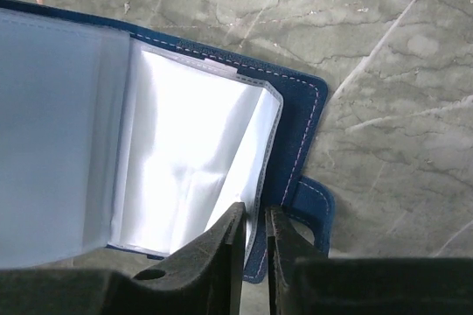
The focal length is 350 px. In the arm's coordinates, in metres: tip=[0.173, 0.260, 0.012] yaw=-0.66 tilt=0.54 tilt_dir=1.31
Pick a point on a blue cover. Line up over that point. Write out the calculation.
Blue cover: pixel (307, 199)
Going straight down, the gripper lands at: (266, 201)
Gap right in the image ≈ 0.018 m
Gap up in the image ≈ 0.004 m
Image right, in the arm's axes = (cos(yaw), sin(yaw)) = (cos(-0.66), sin(-0.66)) = (0.790, -0.613)
Image up, in the arm's axes = (-sin(yaw), cos(yaw)) = (0.613, 0.790)
Move = gap right × image right + gap up × image up = 0.018 × (0.790, -0.613) + 0.004 × (0.613, 0.790) = (0.017, -0.008) m
Target = tip + move = (0.173, 0.260) + (0.017, -0.008) = (0.190, 0.252) m
Length of the move = √(0.017² + (-0.008)²) = 0.019 m
Lined up to begin with (within 0.02 m)? 0.019 < 0.02, so yes
